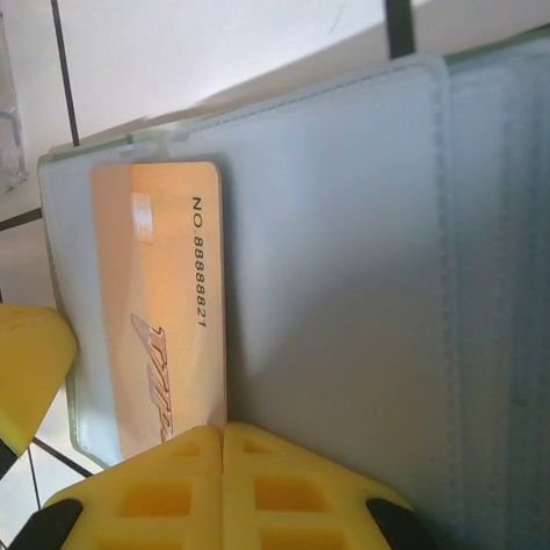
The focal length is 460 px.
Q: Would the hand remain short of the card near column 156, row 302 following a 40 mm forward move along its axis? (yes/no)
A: No.
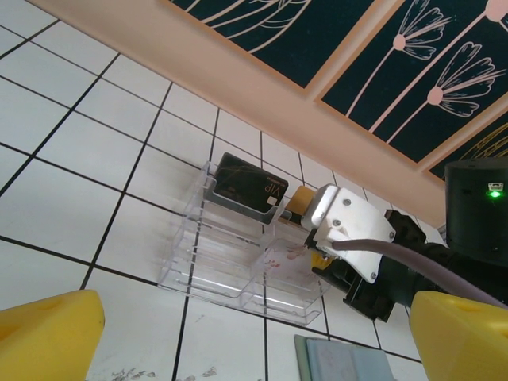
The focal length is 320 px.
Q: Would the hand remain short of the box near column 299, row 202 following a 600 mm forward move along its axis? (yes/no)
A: No.
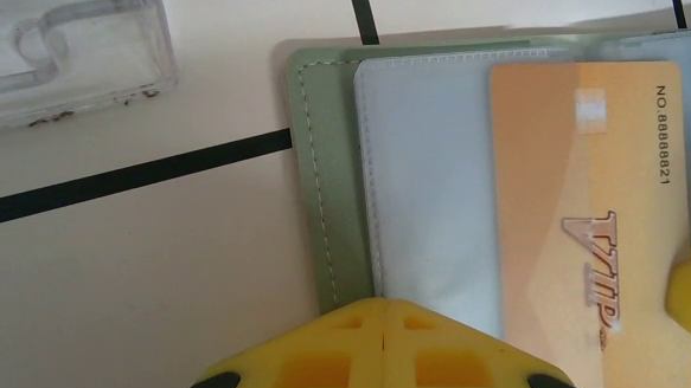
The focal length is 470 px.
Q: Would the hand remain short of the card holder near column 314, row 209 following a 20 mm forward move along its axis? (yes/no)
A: No.
